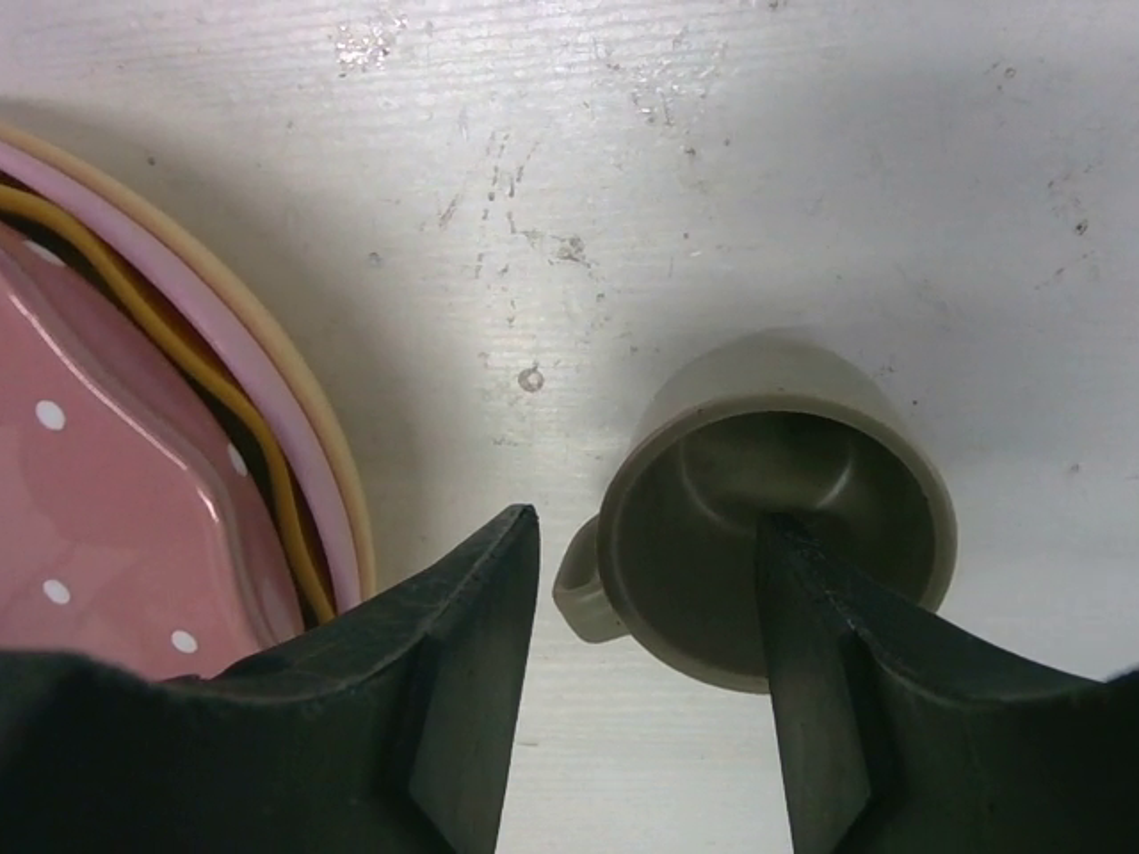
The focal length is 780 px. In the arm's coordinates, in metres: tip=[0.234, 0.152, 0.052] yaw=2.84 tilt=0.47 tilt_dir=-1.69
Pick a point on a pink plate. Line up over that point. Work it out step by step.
Pink plate: at (96, 550)
Going straight down, the gripper lands at: (647, 508)
Error right in the picture ≈ -0.113 m
Error up in the picture ≈ -0.010 m
Picture right, in the arm's axes = (cos(yaw), sin(yaw)) = (cos(2.84), sin(2.84)) = (-0.955, 0.297)
Picture up, in the arm's axes = (-sin(yaw), cos(yaw)) = (-0.297, -0.955)
Move = error right · picture right + error up · picture up = -0.113 · (-0.955, 0.297) + (-0.010) · (-0.297, -0.955) = (0.111, -0.024) m
Target = tip + move = (0.234, 0.152) + (0.111, -0.024) = (0.345, 0.128) m
Distance to move = √(0.111² + (-0.024)²) = 0.114 m
Lined up before moving (within 0.02 m)? 0.114 ≥ 0.02, so no
